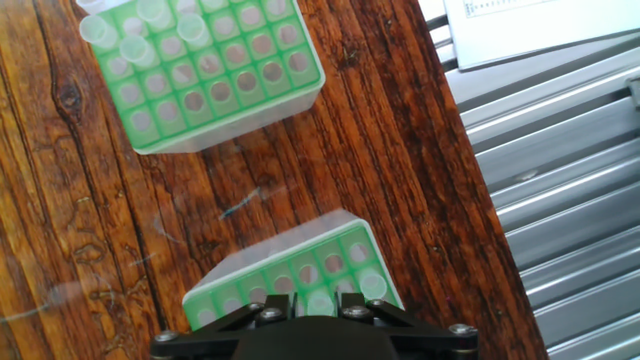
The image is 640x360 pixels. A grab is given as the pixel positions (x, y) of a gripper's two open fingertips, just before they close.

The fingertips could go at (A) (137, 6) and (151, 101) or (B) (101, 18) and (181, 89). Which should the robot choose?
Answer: A

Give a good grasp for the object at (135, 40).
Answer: [[124, 80], [159, 27]]

